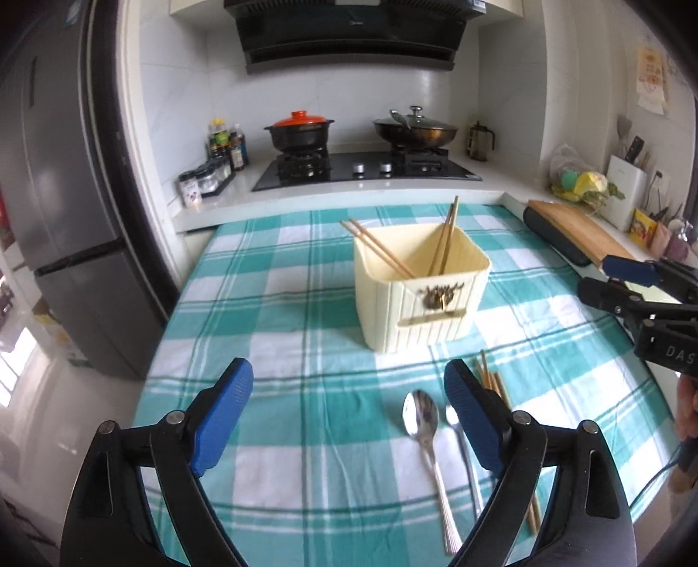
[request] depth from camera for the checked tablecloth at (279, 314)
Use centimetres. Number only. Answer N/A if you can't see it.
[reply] 42.9
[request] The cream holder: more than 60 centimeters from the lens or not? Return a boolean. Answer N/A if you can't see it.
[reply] False
